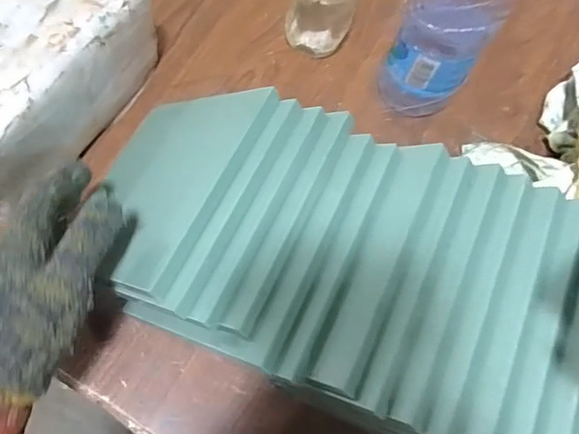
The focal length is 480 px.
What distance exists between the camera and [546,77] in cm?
50.5

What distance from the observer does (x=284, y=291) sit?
0.972ft

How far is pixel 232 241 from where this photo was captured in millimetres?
303

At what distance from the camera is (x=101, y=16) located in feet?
1.138

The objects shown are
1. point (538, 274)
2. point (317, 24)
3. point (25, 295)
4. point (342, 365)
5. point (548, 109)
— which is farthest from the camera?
point (548, 109)

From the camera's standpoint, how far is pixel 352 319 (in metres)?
0.291

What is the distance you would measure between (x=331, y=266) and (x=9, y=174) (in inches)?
9.23

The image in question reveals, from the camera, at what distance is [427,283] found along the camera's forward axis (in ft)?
0.988

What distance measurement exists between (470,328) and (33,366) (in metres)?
0.243

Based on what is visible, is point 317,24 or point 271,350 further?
point 317,24

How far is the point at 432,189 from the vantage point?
325 mm

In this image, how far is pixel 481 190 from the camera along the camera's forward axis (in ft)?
1.076

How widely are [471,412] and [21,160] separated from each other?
32.6 cm

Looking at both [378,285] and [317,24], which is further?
[317,24]

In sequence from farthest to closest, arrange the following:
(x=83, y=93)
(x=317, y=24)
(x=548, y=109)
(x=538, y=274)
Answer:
1. (x=548, y=109)
2. (x=317, y=24)
3. (x=83, y=93)
4. (x=538, y=274)

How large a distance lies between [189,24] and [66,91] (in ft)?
0.646

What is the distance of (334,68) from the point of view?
19.21 inches

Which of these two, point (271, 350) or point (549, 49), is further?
point (549, 49)

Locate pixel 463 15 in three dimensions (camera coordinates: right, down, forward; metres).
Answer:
(0.124, -0.150, 0.381)

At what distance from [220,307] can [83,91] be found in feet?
0.683

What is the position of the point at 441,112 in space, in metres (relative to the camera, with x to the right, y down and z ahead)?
(0.138, -0.099, 0.482)

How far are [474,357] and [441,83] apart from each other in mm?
238

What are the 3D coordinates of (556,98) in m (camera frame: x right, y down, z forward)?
(0.238, -0.109, 0.490)
